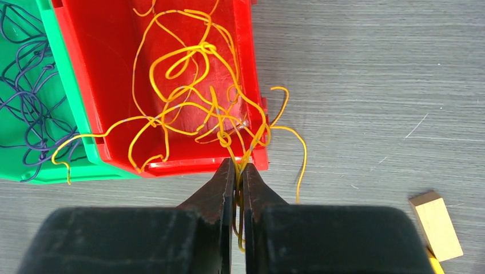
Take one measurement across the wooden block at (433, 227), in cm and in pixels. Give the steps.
True span: about 2.6 cm
Edge pixels: (424, 231), (450, 221)
Span in pixels = sqrt((450 - 424)^2 + (231 - 221)^2) = 28 px
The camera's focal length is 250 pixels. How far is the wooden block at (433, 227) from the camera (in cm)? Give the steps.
Depth = focal length * true span / span in pixels = 250 * 2.6 / 28 = 23.2 cm
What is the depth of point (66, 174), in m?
0.234
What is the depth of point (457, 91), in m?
0.215
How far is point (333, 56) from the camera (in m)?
0.217
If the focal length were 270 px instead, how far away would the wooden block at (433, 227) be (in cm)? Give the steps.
Depth = focal length * true span / span in pixels = 270 * 2.6 / 28 = 25.1 cm
